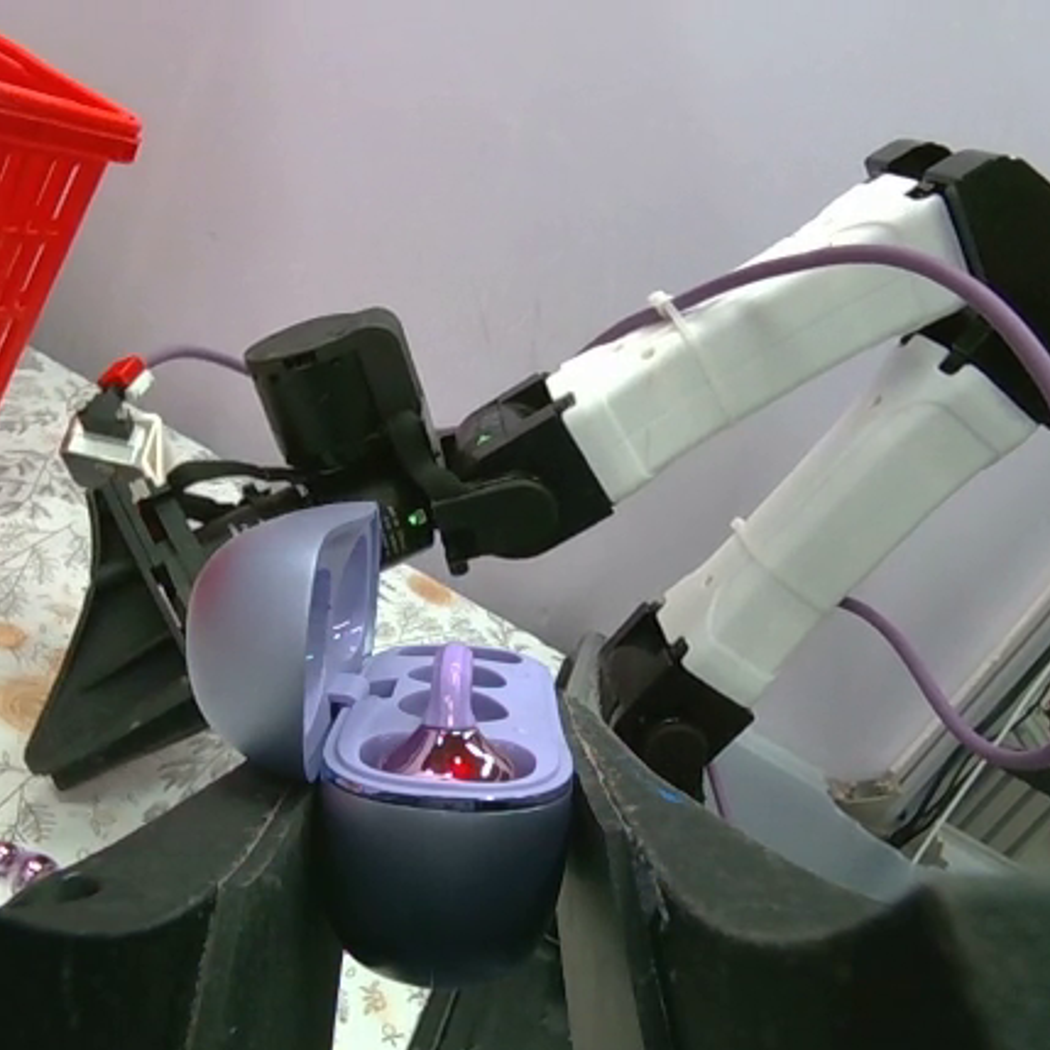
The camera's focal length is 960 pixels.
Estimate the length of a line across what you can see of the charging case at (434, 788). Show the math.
True size ≈ 5.4 cm
Edge pixels: (272, 523), (533, 949)
Size in pixels = √((533 − 272)² + (949 − 523)²) = 500 px
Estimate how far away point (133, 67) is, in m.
0.77
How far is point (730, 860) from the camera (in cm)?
8.3
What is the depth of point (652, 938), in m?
0.07
